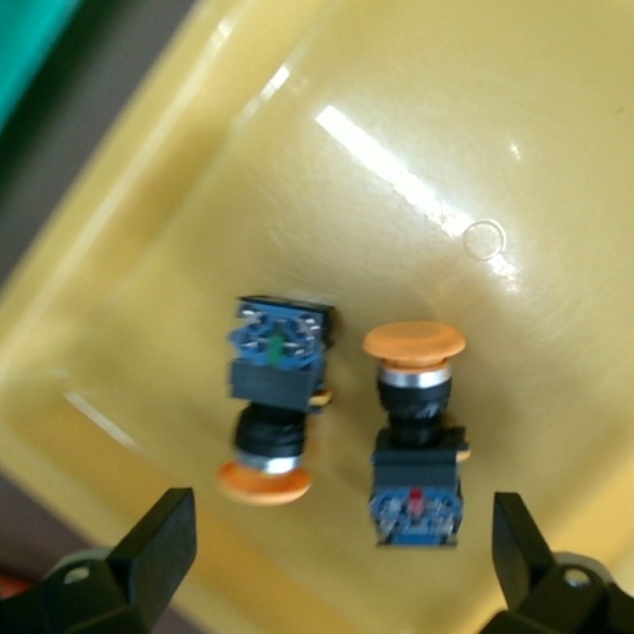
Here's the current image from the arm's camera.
Q: in gripper-cam coordinates, is the yellow tray at pixel [559, 178] an up move or a down move?
A: Up.
Q: If you want to line up with the yellow tray at pixel [559, 178], is it a left or a right move?
A: Right.
Q: What forward distance along the tool axis separates the fingertips from the yellow tray at pixel [559, 178] (centimeters)?
A: About 5.1 centimetres.
